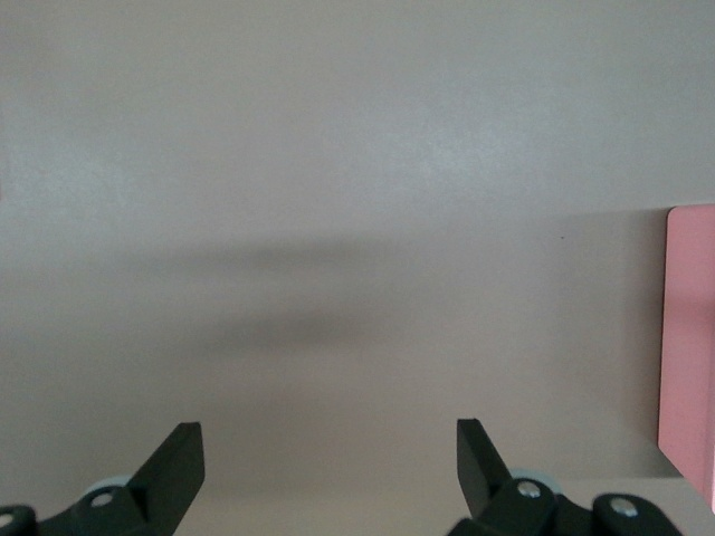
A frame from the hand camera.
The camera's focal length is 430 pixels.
- How far away does the surface at 246,207 sit from the point where this was shot?
- 0.505 meters
- How far away does the surface at 621,158 sit from the point where this was shot?
- 0.472 meters
- How far away does the surface at 646,448 sit from the point where this was shot?
- 0.527 meters
- How far away does the surface at 550,466 sit from the point where this was shot?
- 0.538 meters
- How far away does the surface at 221,411 sit from the point where this was shot?
- 0.550 meters
- How far away does the surface at 148,266 sit from the point where this was shot?
- 0.524 meters
- I'd like to know the distance between the surface at 621,158 and the surface at 550,466.
- 0.379 meters
